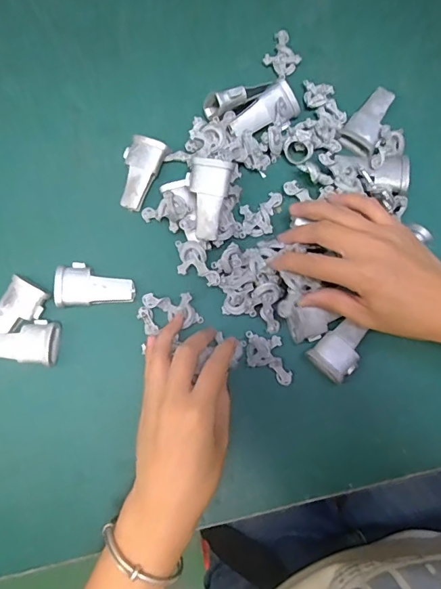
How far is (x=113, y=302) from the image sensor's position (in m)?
0.37

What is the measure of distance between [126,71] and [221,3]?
0.12 meters

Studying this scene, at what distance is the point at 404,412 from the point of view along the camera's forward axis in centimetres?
35.3

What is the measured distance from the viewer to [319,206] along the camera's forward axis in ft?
1.08

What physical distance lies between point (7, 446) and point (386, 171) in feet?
1.29

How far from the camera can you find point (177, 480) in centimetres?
28.7

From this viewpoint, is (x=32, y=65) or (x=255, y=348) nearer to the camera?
(x=255, y=348)

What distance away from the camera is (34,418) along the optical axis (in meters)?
0.37

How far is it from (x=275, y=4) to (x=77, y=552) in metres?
0.52

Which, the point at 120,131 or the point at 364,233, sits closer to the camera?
the point at 364,233

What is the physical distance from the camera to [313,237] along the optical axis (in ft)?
1.07

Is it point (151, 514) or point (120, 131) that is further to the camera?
point (120, 131)

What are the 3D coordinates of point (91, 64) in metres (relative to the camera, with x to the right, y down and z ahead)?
(-0.124, -0.221, 0.423)

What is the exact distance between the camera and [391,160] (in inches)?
14.95

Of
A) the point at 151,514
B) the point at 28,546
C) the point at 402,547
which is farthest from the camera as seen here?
the point at 402,547

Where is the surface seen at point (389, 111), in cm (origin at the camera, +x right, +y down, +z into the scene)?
(15.2, -16.4, 39.4)

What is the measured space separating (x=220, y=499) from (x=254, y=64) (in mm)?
386

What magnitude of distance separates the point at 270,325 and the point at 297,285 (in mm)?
46

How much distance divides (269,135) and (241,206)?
6.6 cm

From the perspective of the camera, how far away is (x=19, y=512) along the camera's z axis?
0.36 metres

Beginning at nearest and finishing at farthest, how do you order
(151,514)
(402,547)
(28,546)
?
1. (151,514)
2. (28,546)
3. (402,547)

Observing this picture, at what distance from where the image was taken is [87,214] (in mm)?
402

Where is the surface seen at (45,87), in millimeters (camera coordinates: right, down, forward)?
(-167, -198, 421)
